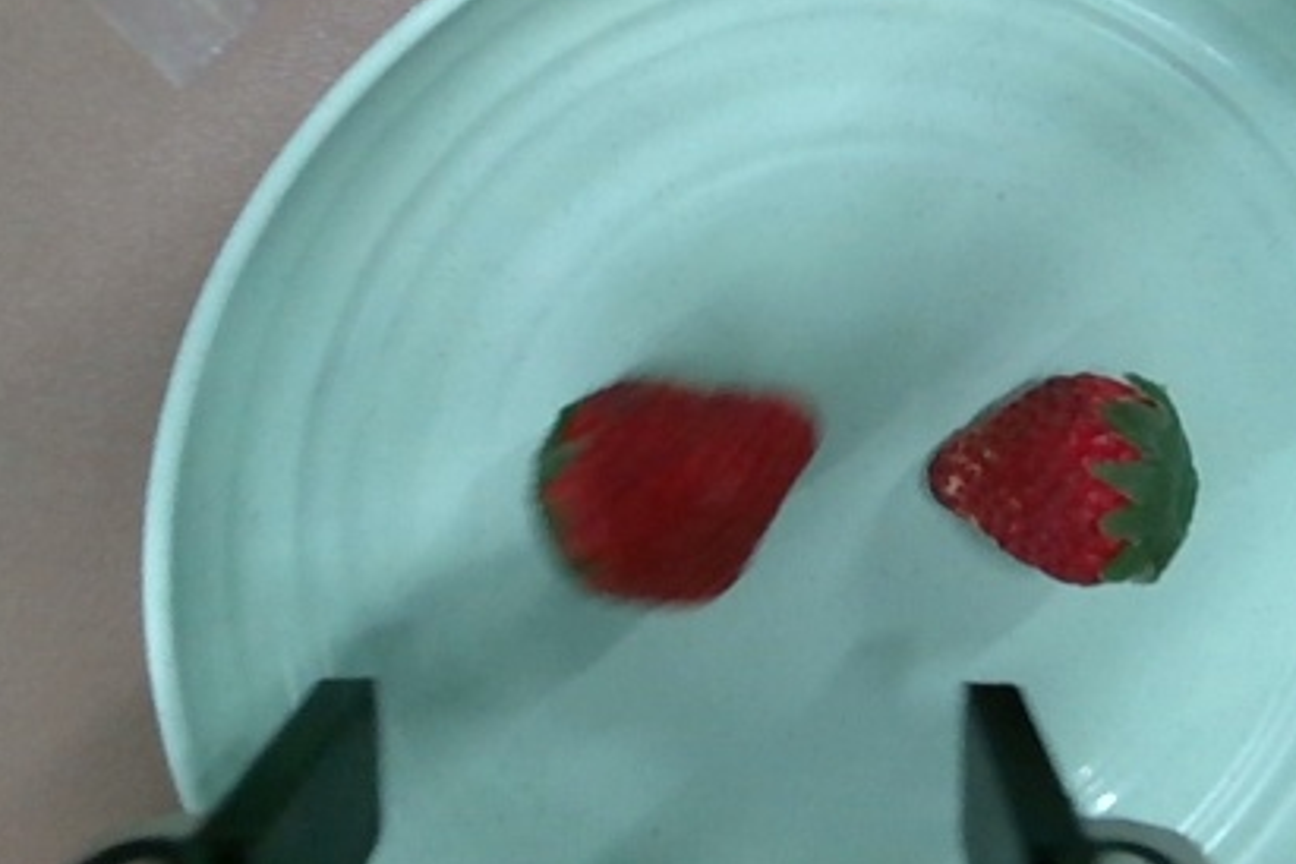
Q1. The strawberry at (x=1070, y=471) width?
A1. About 3.7 cm

